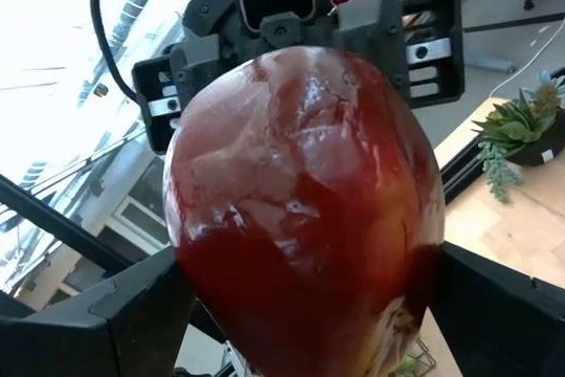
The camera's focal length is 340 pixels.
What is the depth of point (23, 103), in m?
3.29
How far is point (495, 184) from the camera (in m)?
0.53
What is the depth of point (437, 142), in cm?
234.7
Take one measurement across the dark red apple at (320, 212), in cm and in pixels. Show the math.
True size: about 6.6 cm
Edge pixels: (166, 212), (443, 212)
Size in pixels = 443 - 166 = 277 px
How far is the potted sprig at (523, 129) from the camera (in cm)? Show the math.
True size: about 10.8 cm
Edge pixels: (501, 105), (551, 158)
Size in pixels = sqrt((551 - 501)^2 + (158 - 105)^2) = 73 px
Distance = focal length * true size / size in pixels = 340 * 10.8 / 73 = 50.3 cm
